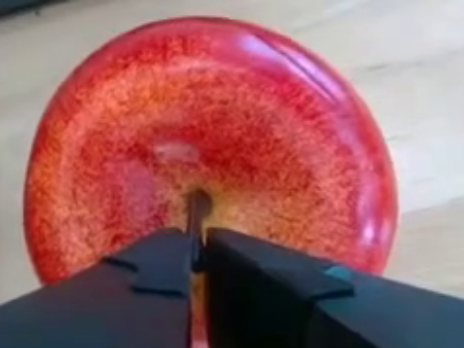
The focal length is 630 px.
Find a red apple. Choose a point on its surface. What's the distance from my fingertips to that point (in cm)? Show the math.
Where the fingertips would meet: pixel (198, 266), depth ≈ 11.0 cm
Red apple: pixel (202, 105), depth ≈ 12.3 cm
Ahead = object depth - fingertip depth = 12.3 - 11.0 = 1.3 cm
Right of the fingertips ≈ 0.2 cm
Down from the fingertips ≈ -2.9 cm
Straight-line distance = sqrt(ahead^2 + right^2 + down^2) = sqrt(1.3^2 + 0.2^2 + (-2.9)^2) = 3.2 cm
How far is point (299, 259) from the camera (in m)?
0.083
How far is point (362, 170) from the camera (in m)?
0.124
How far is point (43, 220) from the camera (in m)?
0.126
